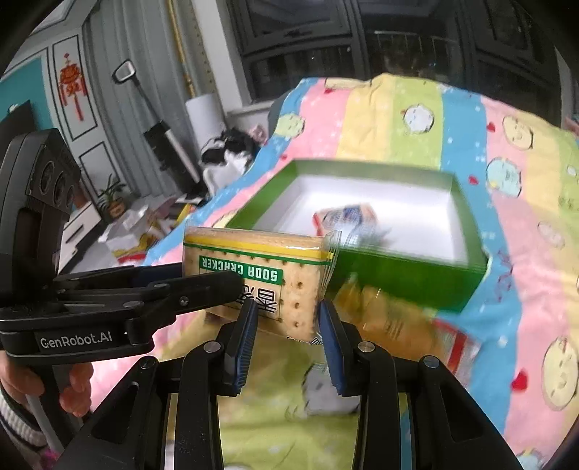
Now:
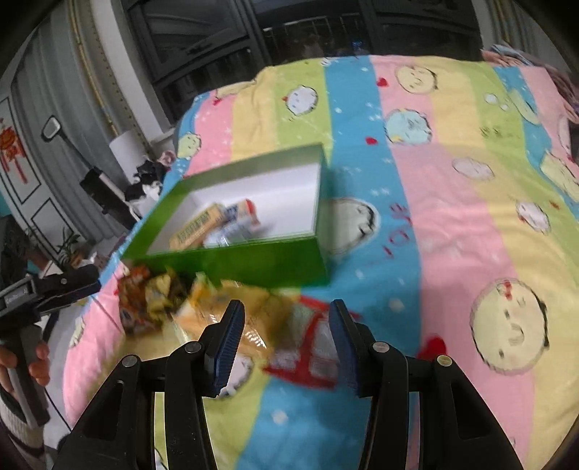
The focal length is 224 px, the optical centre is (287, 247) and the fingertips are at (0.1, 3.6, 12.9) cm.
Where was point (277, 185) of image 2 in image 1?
[399, 198]
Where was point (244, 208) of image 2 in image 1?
[367, 212]
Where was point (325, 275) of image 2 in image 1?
[464, 304]
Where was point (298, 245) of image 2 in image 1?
[460, 274]
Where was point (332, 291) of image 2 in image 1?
[460, 318]
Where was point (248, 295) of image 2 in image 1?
[410, 311]
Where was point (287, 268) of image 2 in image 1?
[432, 290]
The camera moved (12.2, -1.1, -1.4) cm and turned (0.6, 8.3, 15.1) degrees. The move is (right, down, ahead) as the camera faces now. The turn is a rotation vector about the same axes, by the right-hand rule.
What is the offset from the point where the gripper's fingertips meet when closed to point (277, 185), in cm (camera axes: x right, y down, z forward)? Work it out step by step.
In image 1: (399, 198)
Lens distortion: too large to triangulate
Depth ≈ 35.7 cm
Right of the camera ≈ -1.7 cm
Down from the camera ≈ -10.2 cm
Offset = (right, down, depth) - fingertips = (-1.7, -10.2, 35.7) - (0.1, 3.6, 12.9) = (-1.8, -13.8, 22.8) cm
Between the fingers? no
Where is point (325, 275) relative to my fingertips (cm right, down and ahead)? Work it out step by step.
In image 1: (464, 304)
Lens distortion: too large to triangulate
Depth ≈ 19.6 cm
Right of the camera = (x - centre x) * depth / focal length = (325 - 287) * 19.6 / 224 = 3.3 cm
Down from the camera = (y - centre y) * depth / focal length = (275 - 247) * 19.6 / 224 = 2.5 cm
Offset = (right, down, depth) - fingertips = (3.3, 2.5, 19.6) - (0.1, 3.6, 12.9) = (3.2, -1.1, 6.7) cm
Between the fingers? no
